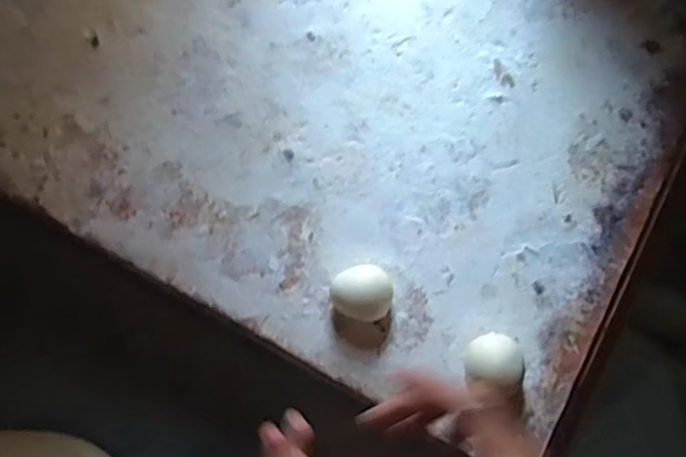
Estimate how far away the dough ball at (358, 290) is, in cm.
40.9
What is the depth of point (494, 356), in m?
0.379
